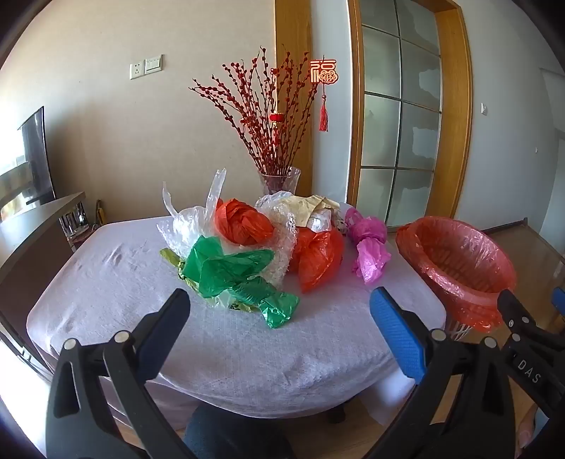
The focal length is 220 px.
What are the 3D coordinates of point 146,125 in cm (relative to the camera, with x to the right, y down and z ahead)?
(-61.3, -48.1, 76.8)

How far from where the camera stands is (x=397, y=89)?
1081 millimetres

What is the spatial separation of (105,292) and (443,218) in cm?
71.5

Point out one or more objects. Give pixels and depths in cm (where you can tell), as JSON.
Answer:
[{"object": "orange bag", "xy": [318, 261], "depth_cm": 26.8}, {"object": "orange ball", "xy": [244, 222], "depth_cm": 28.3}, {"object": "pink bag", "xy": [367, 244], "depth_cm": 27.5}, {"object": "red bag", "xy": [459, 258], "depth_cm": 42.2}, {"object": "white-clothed table", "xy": [117, 282], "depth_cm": 27.3}, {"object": "glass vase", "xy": [279, 180]}]

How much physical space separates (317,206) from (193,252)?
18.4cm

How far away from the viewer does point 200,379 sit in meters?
0.164

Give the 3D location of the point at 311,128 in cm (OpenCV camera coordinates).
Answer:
(13.5, -45.6, 88.7)

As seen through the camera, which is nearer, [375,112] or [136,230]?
[136,230]

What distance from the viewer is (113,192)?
0.881 meters

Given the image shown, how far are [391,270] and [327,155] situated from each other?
31.33 inches

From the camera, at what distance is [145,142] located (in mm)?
807

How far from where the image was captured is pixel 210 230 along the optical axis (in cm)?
25.1

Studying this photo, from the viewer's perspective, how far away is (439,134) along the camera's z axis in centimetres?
125.1

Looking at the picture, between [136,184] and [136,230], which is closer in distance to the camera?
[136,230]

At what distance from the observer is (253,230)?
27.5cm

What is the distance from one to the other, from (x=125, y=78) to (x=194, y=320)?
1090mm

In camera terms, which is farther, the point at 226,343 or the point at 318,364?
the point at 226,343

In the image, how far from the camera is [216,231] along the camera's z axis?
259 mm
